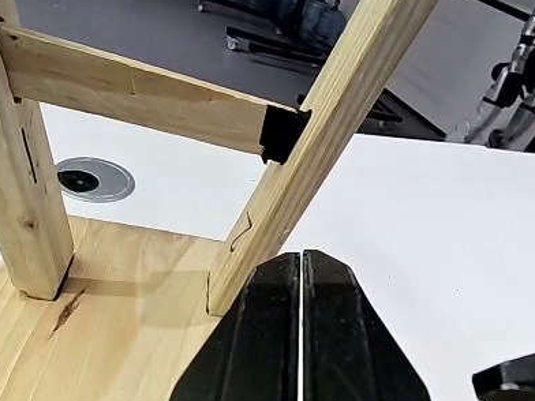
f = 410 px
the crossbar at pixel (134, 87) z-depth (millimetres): 162
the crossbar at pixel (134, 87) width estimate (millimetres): 25
